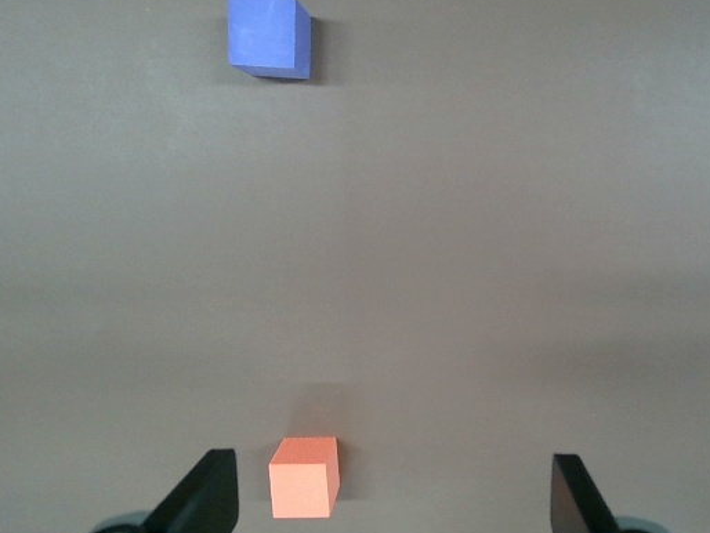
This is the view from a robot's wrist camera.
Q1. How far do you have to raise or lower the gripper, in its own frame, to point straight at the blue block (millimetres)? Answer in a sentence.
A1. The up/down move of the end effector in its own frame that lines it up with the blue block is 237 millimeters up.

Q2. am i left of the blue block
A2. no

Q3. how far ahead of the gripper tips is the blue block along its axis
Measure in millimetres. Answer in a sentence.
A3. In the pointing direction, the distance still to close between the jaws and the blue block is 336 millimeters.

